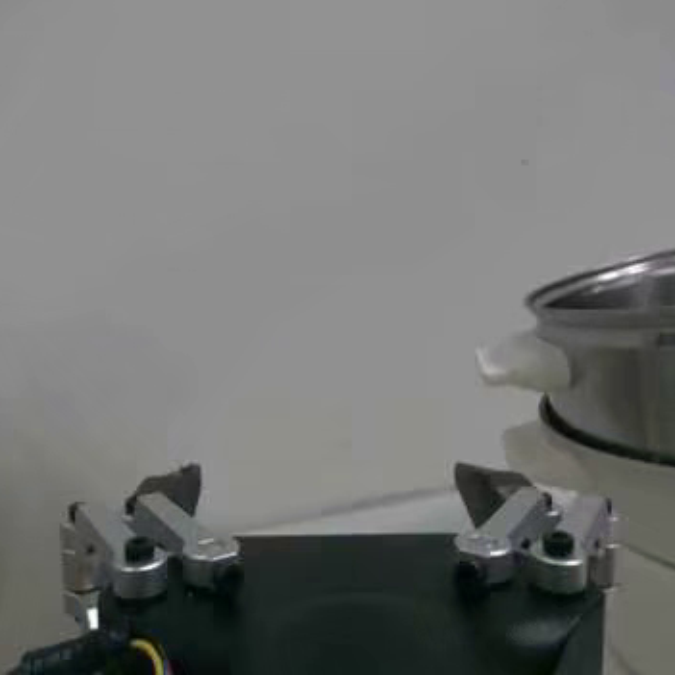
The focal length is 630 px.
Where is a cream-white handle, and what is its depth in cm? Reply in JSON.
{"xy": [527, 364], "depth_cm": 35.7}
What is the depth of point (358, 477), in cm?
70.3
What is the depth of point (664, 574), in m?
0.31
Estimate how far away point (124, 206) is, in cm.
71.0
